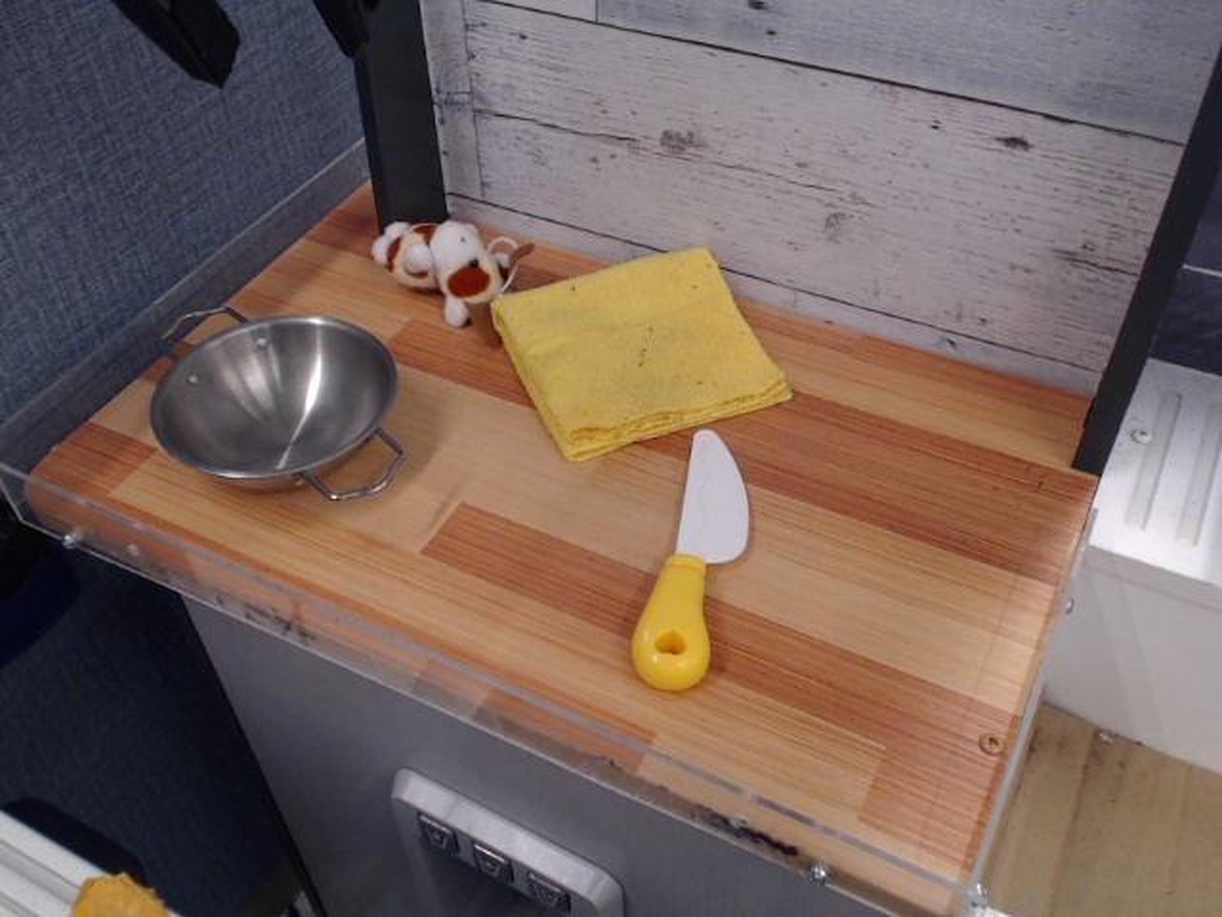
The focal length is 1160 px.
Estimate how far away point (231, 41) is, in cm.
40.9
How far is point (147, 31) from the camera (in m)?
0.38
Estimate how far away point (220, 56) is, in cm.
40.1
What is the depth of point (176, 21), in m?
0.38
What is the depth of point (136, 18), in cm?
37.3
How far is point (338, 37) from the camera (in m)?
0.38
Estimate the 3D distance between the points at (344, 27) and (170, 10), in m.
0.06
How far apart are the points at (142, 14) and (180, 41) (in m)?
0.01
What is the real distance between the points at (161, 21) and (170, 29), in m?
0.004
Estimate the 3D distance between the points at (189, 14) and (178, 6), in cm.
0.4
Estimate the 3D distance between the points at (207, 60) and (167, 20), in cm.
2.1
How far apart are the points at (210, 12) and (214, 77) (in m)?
0.02
